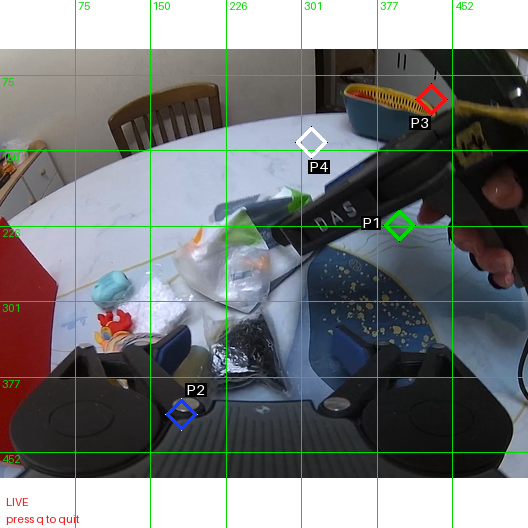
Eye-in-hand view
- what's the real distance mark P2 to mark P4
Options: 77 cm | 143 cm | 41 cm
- 41 cm
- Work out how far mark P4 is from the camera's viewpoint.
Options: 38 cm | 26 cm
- 38 cm
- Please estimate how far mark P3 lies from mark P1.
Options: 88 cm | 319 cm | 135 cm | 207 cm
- 207 cm
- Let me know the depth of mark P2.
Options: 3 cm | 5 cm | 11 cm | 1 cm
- 5 cm
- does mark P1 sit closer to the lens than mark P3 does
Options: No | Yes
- Yes
